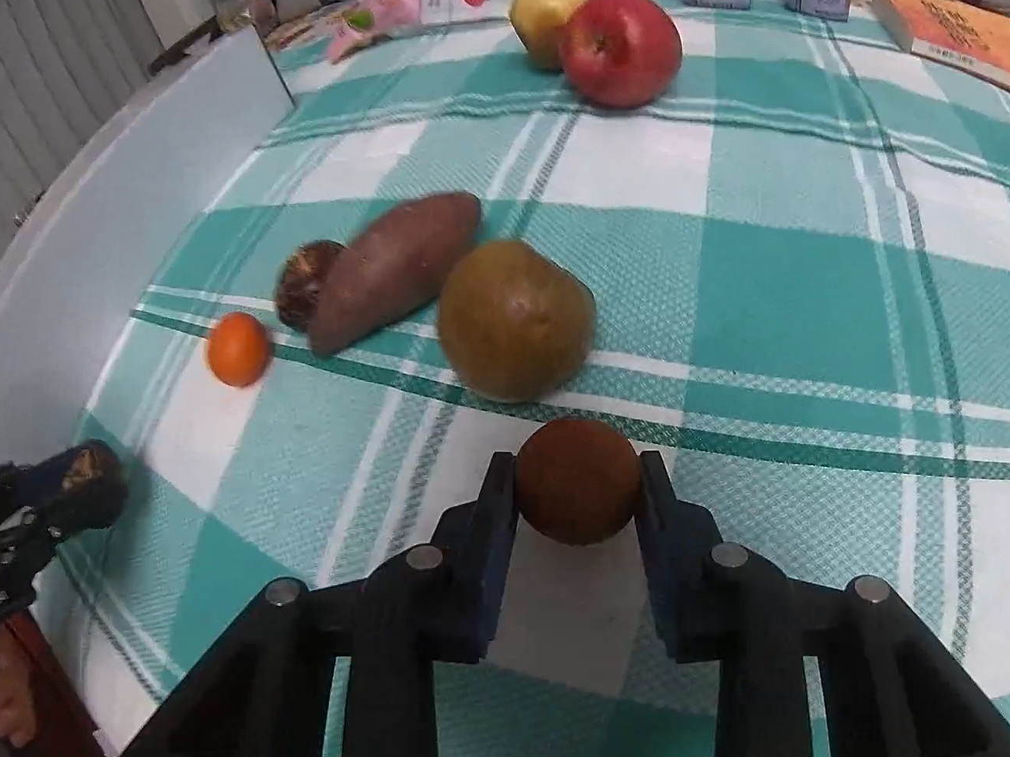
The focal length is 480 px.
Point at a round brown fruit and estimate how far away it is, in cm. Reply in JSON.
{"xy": [577, 482], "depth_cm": 10.9}
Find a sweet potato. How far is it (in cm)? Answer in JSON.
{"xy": [391, 279], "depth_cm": 16.1}
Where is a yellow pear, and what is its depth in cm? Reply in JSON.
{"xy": [542, 15], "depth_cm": 23.9}
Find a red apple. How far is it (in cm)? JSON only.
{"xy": [621, 49], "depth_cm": 20.9}
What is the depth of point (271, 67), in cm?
30.8
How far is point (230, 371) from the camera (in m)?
0.17
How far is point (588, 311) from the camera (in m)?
0.14
